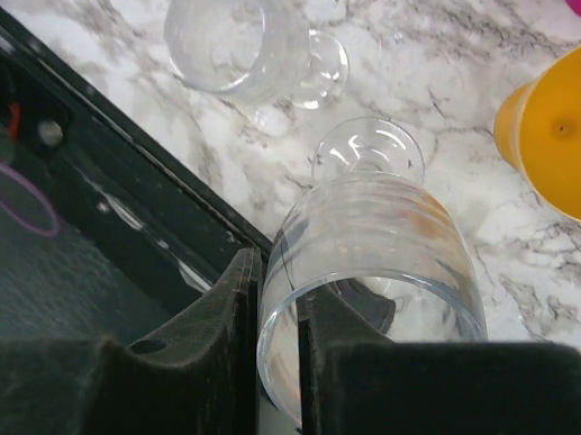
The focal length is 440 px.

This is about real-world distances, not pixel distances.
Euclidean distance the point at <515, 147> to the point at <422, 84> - 0.175 m.
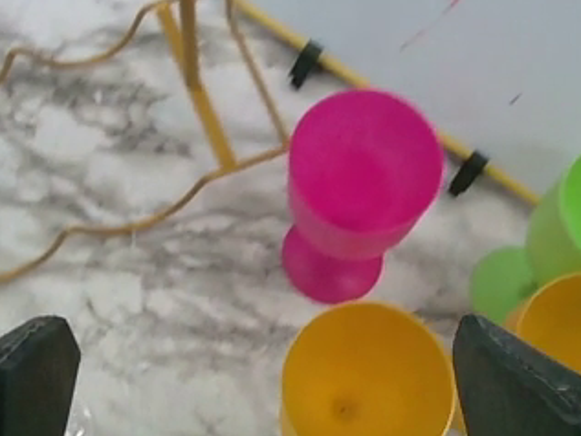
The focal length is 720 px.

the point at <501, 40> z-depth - 0.503 m.
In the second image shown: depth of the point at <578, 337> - 0.408 m.
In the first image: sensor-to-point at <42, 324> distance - 0.559 m.
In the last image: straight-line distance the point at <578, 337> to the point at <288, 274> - 0.205 m.
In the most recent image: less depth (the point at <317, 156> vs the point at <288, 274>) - The point at <317, 156>.
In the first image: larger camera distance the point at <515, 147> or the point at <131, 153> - The point at <131, 153>.
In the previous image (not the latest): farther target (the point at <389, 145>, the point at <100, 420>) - The point at <389, 145>.
